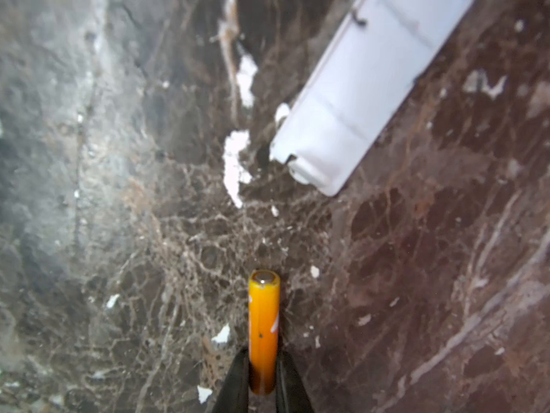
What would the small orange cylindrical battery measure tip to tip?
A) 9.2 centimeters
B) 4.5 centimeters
B)
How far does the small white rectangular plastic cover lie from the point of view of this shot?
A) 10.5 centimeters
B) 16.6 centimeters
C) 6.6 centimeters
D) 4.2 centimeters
C)
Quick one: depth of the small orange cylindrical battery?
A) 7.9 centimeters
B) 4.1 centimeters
A)
